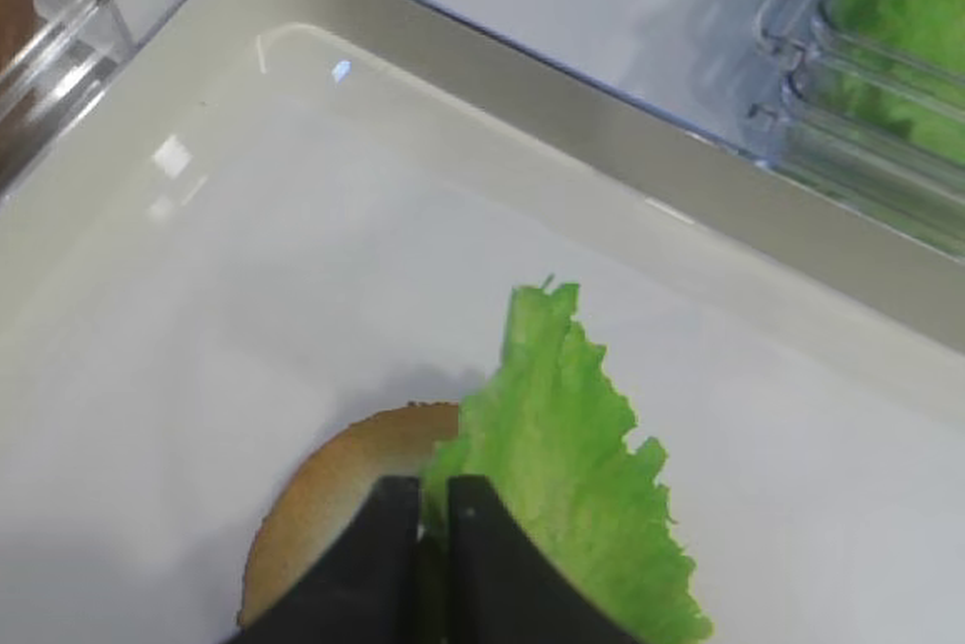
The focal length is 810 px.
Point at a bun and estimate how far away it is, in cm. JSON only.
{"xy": [335, 493], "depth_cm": 20.5}
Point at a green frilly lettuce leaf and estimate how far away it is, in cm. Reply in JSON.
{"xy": [574, 479], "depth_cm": 14.6}
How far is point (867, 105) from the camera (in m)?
0.191
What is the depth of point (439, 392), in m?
0.230
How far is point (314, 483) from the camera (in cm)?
20.6
